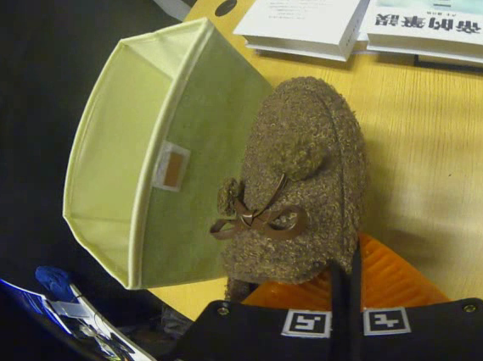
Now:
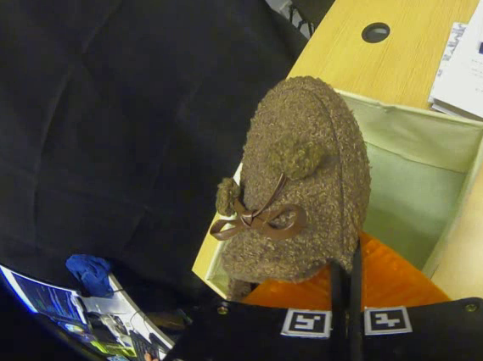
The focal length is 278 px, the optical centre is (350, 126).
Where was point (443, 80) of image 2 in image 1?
[244, 19]
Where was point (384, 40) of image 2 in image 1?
[230, 11]
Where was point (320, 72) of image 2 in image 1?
hidden
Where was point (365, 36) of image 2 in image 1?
[218, 12]
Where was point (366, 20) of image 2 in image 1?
[221, 0]
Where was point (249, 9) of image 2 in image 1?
[141, 15]
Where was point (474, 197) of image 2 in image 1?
hidden
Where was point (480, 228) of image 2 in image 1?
hidden
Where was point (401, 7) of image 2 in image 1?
out of view
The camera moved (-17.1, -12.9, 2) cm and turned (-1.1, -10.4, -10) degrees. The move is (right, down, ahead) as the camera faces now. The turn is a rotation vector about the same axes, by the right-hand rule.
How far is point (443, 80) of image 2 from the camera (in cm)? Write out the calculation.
Match in image 1: (244, 19)
Lens distortion: too large to triangulate
Depth ≈ 33.8 cm
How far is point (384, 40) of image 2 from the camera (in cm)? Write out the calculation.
Match in image 1: (230, 11)
Lens distortion: too large to triangulate
Depth ≈ 51.0 cm
